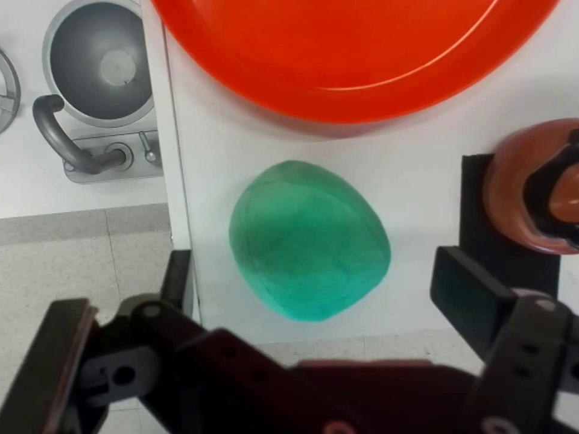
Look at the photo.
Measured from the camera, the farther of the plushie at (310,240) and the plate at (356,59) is the plate.
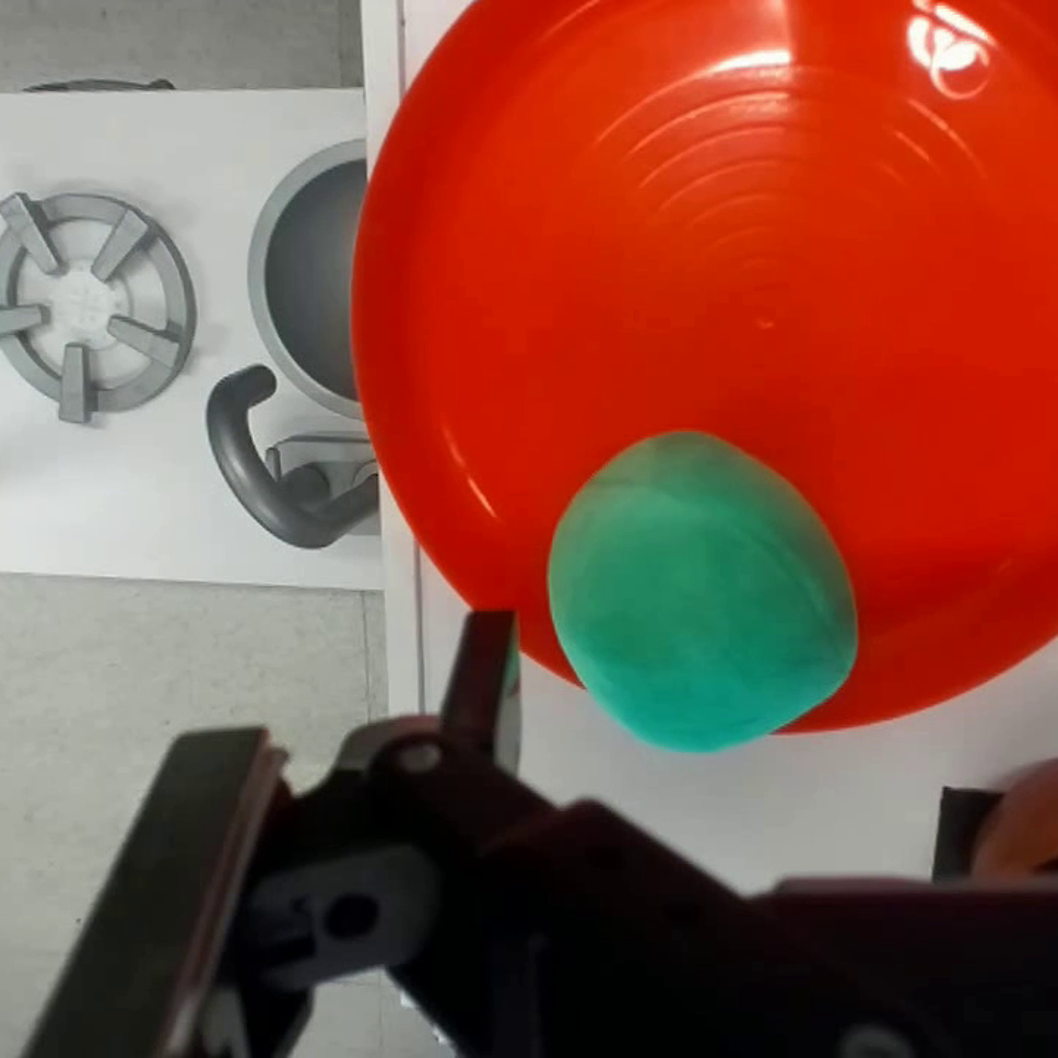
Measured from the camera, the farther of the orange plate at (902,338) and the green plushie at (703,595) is the orange plate.
